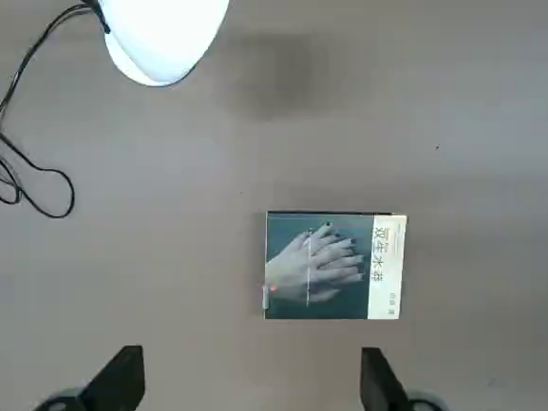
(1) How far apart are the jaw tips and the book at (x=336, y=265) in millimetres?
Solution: Distance is 416 millimeters.
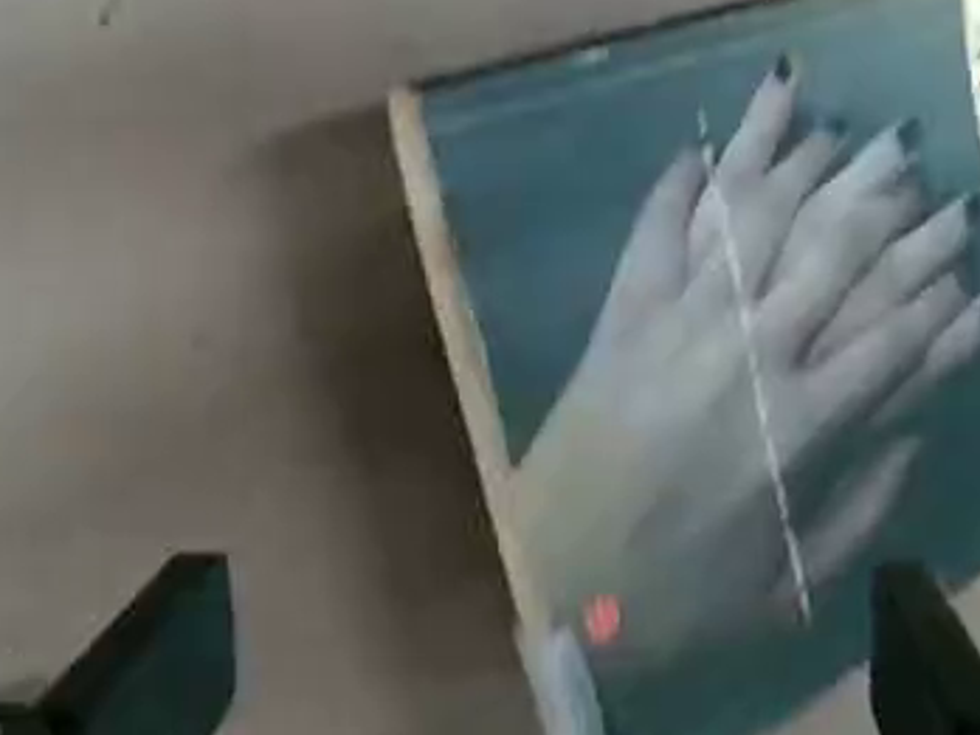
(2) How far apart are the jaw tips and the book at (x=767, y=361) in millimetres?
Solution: Distance is 108 millimeters.
